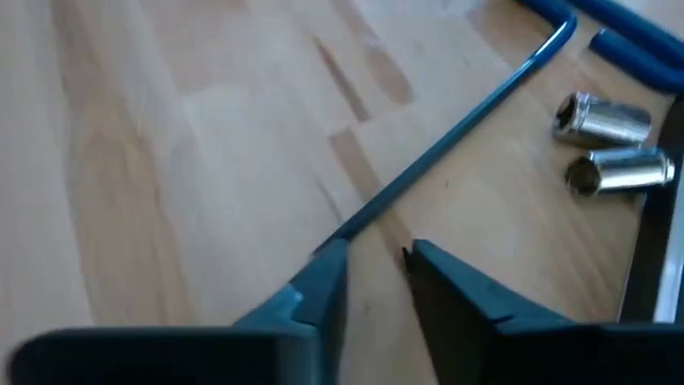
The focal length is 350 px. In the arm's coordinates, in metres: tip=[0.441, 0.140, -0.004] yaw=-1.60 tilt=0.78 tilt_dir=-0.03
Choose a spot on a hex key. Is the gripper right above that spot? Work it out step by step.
Hex key: pixel (402, 182)
Going straight down, the gripper lands at: (380, 256)
Gap right in the image: about 0.008 m
Gap up in the image: about 0.026 m
Image right, in the arm's axes = (cos(yaw), sin(yaw)) = (cos(-1.60), sin(-1.60)) = (-0.029, -1.000)
Image up, in the arm's axes = (-sin(yaw), cos(yaw)) = (1.000, -0.029)
Move = gap right * image right + gap up * image up = 0.008 * (-0.029, -1.000) + 0.026 * (1.000, -0.029) = (0.026, -0.009) m
Target = tip + move = (0.441, 0.140) + (0.026, -0.009) = (0.467, 0.131) m
Distance to move = sqrt(0.026^2 + (-0.009)^2) = 0.028 m
Lined up (within 0.02 m)? 0.028 >= 0.02, so no
